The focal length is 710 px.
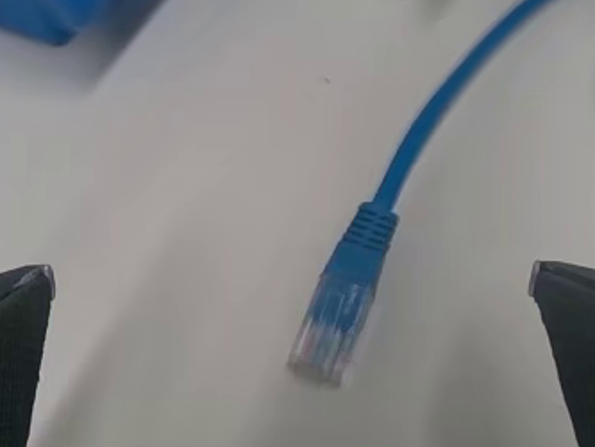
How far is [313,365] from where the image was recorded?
0.143m

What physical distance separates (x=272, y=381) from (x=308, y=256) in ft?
0.096

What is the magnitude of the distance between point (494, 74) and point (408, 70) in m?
0.022

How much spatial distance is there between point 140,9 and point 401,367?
13.8cm

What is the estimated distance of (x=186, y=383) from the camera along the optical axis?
145 mm

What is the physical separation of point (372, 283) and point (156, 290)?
0.048 metres

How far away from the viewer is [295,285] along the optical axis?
0.154 metres

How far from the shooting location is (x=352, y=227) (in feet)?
0.511

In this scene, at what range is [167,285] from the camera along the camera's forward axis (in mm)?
157

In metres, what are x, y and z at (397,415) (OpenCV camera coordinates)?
(0.019, 0.037, 0.137)

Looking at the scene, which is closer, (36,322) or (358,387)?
(36,322)

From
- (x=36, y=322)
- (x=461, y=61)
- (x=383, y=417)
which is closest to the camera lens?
(x=36, y=322)

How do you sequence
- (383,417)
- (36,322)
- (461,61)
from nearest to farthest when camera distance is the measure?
(36,322) → (383,417) → (461,61)

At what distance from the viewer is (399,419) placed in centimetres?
13.7

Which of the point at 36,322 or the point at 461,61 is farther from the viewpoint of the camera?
the point at 461,61

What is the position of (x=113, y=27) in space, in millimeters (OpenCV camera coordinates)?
(-56, -60, 211)

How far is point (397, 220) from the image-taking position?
0.157 meters

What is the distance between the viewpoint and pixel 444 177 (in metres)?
0.166

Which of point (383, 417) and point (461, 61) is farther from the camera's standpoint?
point (461, 61)

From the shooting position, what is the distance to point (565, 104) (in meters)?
0.179

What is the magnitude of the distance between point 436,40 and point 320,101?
38 mm

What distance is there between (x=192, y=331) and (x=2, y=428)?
0.073 m

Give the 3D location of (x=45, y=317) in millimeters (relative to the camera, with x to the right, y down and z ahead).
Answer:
(-35, 13, 97)
